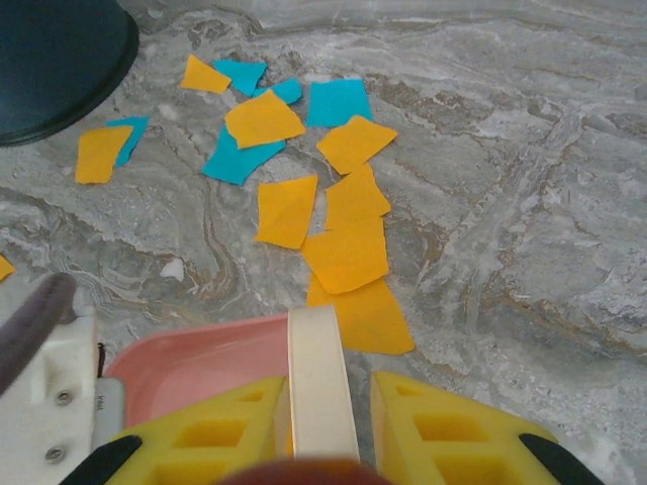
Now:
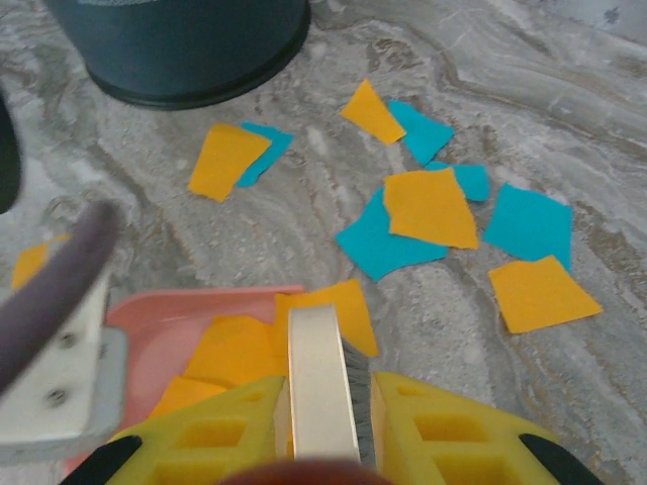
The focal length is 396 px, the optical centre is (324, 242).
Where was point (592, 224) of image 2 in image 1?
[381, 84]
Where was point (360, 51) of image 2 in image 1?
[183, 38]
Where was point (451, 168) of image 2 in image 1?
[270, 89]
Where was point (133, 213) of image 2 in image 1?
[40, 219]
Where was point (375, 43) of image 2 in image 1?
[193, 28]
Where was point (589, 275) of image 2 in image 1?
[387, 117]
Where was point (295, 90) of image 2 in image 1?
[141, 84]
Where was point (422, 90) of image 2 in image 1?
[237, 46]
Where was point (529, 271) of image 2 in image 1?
[344, 132]
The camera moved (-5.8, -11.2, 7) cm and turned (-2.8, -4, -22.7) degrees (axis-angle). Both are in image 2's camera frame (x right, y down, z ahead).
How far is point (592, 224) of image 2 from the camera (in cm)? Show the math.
Match in image 1: (381, 84)
Lens distortion: small
With the camera's turn undone = (381, 84) rotated by (2.8, 4, 22.7) degrees = (473, 100)
Parallax in y = 100 - 224 = -124 px
Pixels from centre = 100 - 242 = -142 px
Depth = (focal length * move down - pixels from centre * move ahead) / parallax = (396 * (-11.2) - (-142) * 7) / (-124) = (-4435.2 - (-994)) / (-124) = -3441.2 / (-124) = 27.8 cm
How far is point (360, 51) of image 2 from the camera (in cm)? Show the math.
Match in image 1: (183, 38)
Lens distortion: small
With the camera's turn undone = (183, 38) rotated by (2.8, 4, 22.7) degrees = (303, -18)
Parallax in y = -18 - 51 = -69 px
Pixels from centre = -18 - 242 = -260 px
Depth = (focal length * move down - pixels from centre * move ahead) / parallax = (396 * (-11.2) - (-260) * 7) / (-69) = (-4435.2 - (-1820)) / (-69) = -2615.2 / (-69) = 37.9 cm
